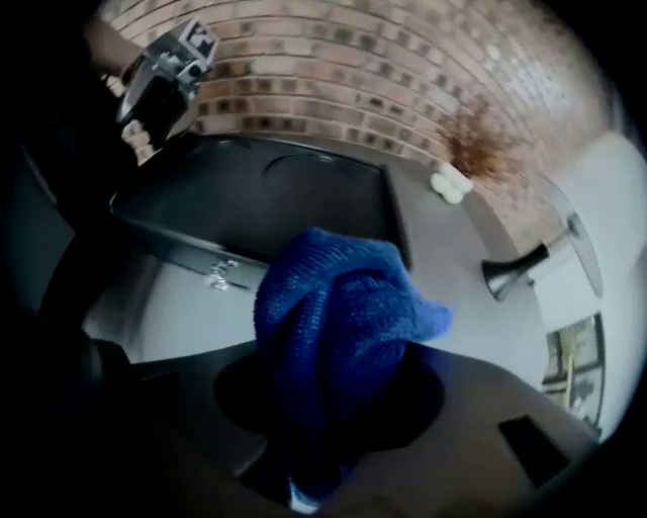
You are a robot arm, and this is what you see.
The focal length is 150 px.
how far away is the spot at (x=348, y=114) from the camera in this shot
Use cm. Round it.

The depth of the spot at (x=348, y=114) is 39 cm.

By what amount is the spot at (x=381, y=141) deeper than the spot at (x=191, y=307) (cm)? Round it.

The extra depth of the spot at (x=381, y=141) over the spot at (x=191, y=307) is 35 cm.

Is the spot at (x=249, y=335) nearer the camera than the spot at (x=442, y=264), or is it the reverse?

Looking at the spot at (x=249, y=335) and the spot at (x=442, y=264), the camera sits closer to the spot at (x=249, y=335).

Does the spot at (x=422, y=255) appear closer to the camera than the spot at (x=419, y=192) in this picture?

Yes

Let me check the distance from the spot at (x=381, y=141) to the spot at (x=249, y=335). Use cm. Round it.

The straight-line distance between the spot at (x=381, y=141) and the spot at (x=249, y=335) is 67 cm.

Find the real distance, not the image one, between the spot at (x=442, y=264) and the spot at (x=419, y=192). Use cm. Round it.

The direct distance between the spot at (x=442, y=264) and the spot at (x=419, y=192) works out to 19 cm.

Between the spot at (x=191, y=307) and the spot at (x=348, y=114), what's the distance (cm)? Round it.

Measured in 3D, the distance from the spot at (x=191, y=307) to the spot at (x=348, y=114) is 62 cm.

